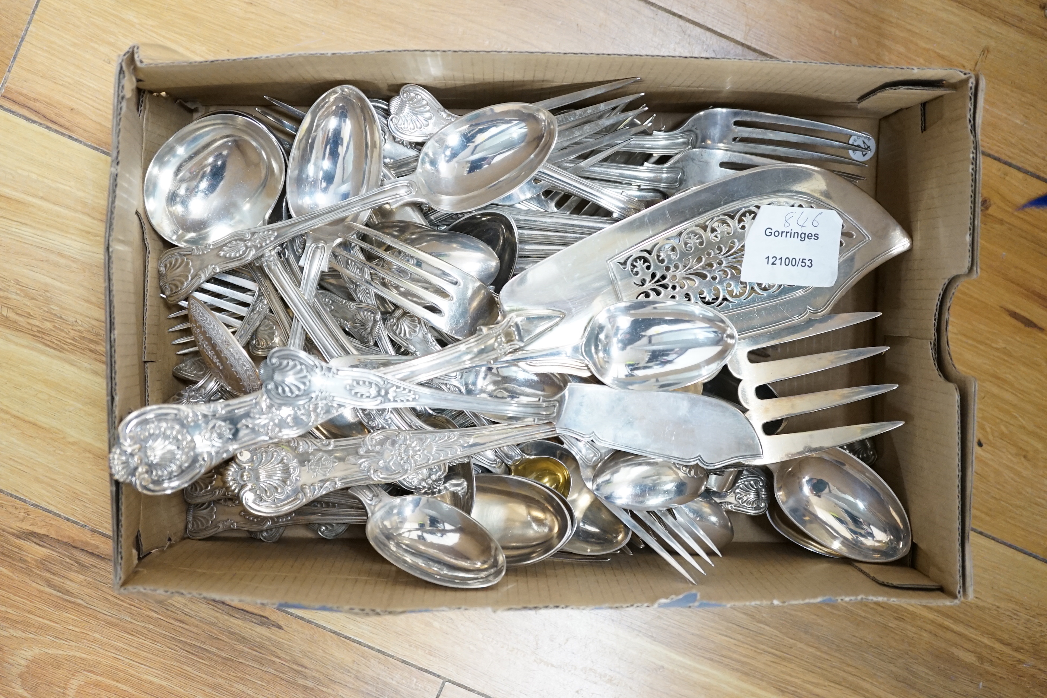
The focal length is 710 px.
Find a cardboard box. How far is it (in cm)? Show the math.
Position in the image: (671, 91)
Opposite edges: (112, 336), (948, 323)
Size in the image = sqrt((948 - 112)^2 + (336 - 323)^2) = 836 px
Physical size: about 35.0 cm
Distance from the camera = focal length * physical size / size in the image = 710 * 35.0 / 836 = 29.7 cm
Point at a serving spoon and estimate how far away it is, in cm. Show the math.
Position in the image: (434, 182)
Opposite edges: (161, 279), (554, 129)
Size in the image = sqrt((554 - 161)^2 + (279 - 129)^2) = 421 px
Physical size: about 17.9 cm
Distance from the camera = focal length * physical size / size in the image = 710 * 17.9 / 421 = 30.2 cm
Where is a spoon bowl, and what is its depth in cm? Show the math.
Position in the image: (431, 539)
Opposite edges: (351, 491), (504, 574)
Size in the image = sqrt((504 - 351)^2 + (574 - 491)^2) = 174 px
Physical size: about 7.4 cm
Distance from the camera = focal length * physical size / size in the image = 710 * 7.4 / 174 = 30.2 cm
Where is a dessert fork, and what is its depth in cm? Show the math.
Position in the image: (758, 136)
Opposite edges: (633, 138), (873, 142)
Size in the image = sqrt((873 - 633)^2 + (142 - 138)^2) = 240 px
Physical size: about 11.1 cm
Distance from the camera = focal length * physical size / size in the image = 710 * 11.1 / 240 = 32.8 cm
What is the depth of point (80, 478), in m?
0.325
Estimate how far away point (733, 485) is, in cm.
33.8
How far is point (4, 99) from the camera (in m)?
0.319
